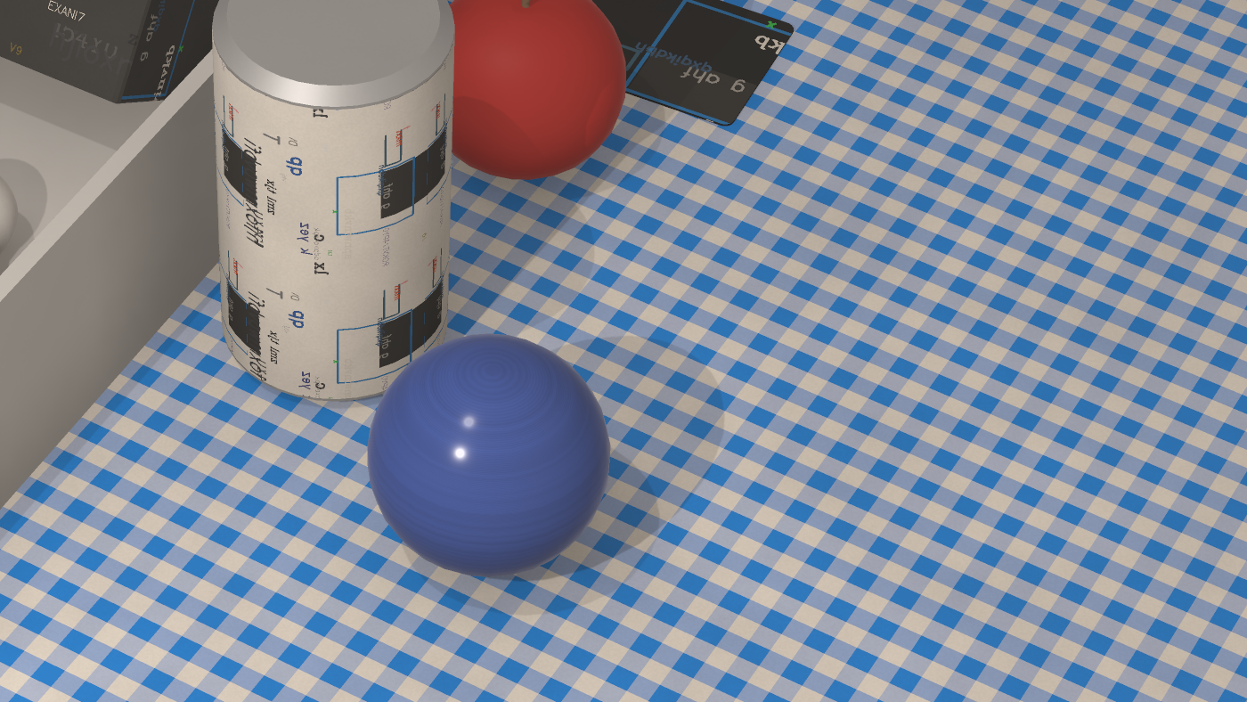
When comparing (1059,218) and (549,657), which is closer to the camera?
(549,657)

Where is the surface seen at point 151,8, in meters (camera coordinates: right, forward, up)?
(-0.139, 1.165, 0.101)

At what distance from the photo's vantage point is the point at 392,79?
1059mm

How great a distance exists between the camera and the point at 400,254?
1.10 meters

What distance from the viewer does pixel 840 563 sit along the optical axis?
1108mm

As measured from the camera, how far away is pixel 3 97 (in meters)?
1.22

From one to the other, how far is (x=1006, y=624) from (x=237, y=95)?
257 mm

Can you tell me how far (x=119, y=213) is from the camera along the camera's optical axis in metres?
1.10

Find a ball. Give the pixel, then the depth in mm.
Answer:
(488, 455), 1051 mm

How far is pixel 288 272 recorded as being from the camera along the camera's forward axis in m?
1.10

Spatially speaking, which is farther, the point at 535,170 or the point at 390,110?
the point at 535,170

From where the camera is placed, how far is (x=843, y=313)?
1.18 m

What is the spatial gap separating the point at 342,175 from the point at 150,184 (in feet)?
0.23

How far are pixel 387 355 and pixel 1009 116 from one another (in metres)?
0.23

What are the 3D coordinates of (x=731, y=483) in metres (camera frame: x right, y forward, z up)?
(0.031, 1.128, -0.038)

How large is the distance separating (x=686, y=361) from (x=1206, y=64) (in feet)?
0.72

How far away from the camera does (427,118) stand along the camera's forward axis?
1076 millimetres
